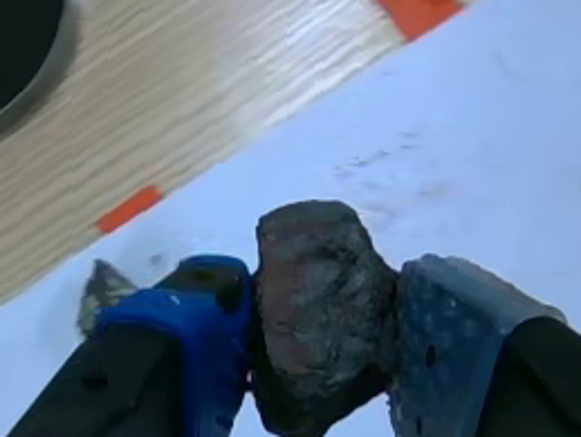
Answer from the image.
Depth of point (25, 218) minus depth of point (532, 424)?
Answer: That's about 14.5 cm.
What distance is there between point (339, 406) and point (452, 245)?
Answer: Just about 11.6 cm.
Determine the distance from point (281, 310) to point (25, 218).
Answer: That's roughly 14.3 cm.
Estimate the distance between the camera and point (339, 406).
Answer: The camera is 13.2 cm from point (339, 406).
Which one is deeper in the image, point (232, 81) or point (456, 292)?
Answer: That would be point (232, 81).
Find the depth of point (452, 245).
Answer: Depth: 24.0 cm.
Distance from point (532, 424) to point (456, 292)?
Answer: It's about 2.1 cm.
